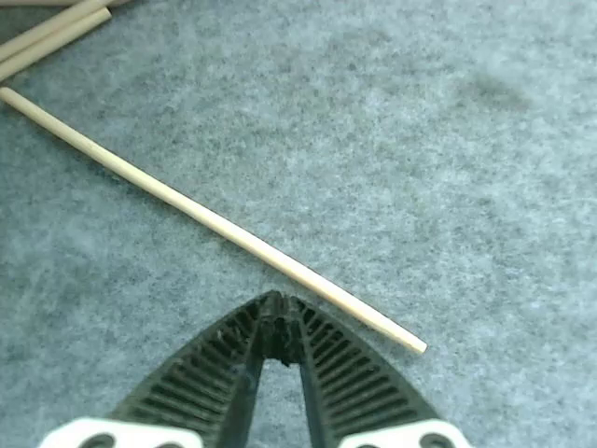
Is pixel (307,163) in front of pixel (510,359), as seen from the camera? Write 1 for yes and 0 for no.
0
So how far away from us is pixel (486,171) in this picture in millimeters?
Approximately 158mm
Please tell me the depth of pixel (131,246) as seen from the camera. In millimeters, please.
Approximately 157mm
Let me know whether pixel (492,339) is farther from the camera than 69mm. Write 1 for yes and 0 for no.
1
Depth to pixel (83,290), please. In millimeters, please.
Approximately 153mm
